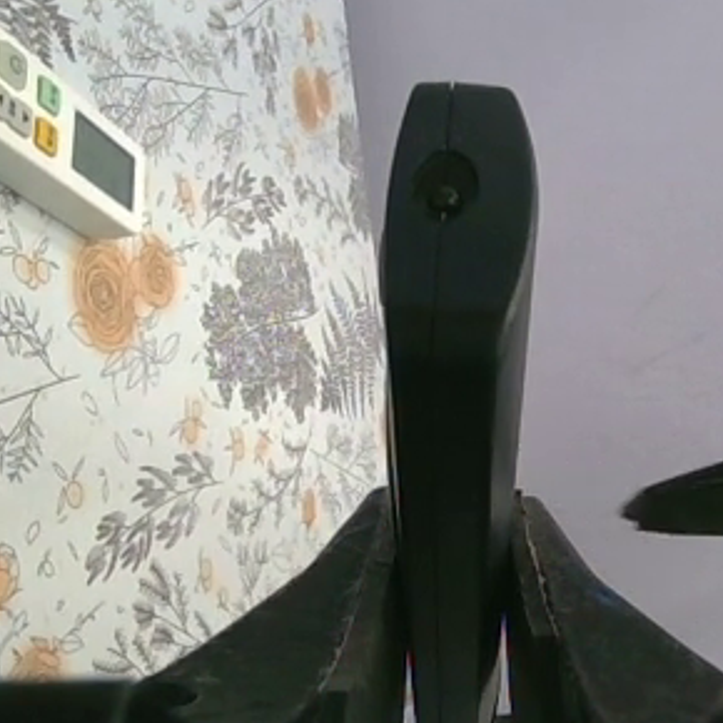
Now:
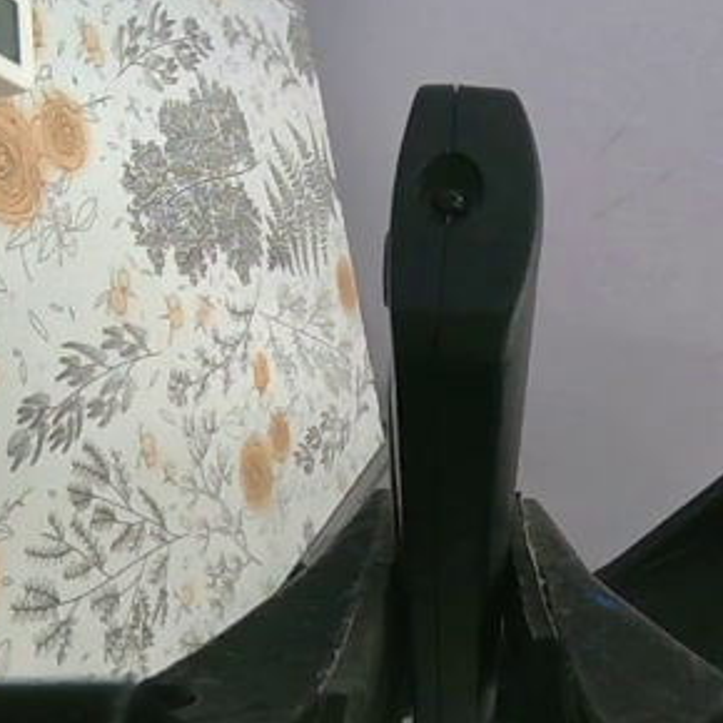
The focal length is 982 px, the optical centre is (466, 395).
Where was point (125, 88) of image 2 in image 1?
[210, 236]
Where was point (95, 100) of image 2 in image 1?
[185, 246]
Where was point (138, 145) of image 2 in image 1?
[217, 288]
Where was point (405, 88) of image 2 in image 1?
hidden
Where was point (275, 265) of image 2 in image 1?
[327, 406]
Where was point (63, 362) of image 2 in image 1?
[139, 484]
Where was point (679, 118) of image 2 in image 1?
[711, 284]
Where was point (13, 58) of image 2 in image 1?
[127, 206]
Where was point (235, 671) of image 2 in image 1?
on the gripper
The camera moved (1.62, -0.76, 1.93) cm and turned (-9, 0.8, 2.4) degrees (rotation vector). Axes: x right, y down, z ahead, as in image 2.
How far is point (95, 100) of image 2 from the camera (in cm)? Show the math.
In image 1: (185, 246)
Lens distortion: small
With the camera's turn undone = (185, 246) rotated by (9, -0.8, -2.4) degrees = (150, 95)
Shift in x = 150 - 95 = 55 px
Pixels from centre = 150 - 466 = -316 px
Depth = (focal length * move right - pixels from centre * move ahead) / shift = (982 * 1.62 - (-316) * 1.93) / 55 = (1590.84 - (-609.88)) / 55 = 2200.72 / 55 = 40.0 cm
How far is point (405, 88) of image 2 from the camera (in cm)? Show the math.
In image 1: hidden, so can't triangulate
Depth by eye ≈ 71.4 cm
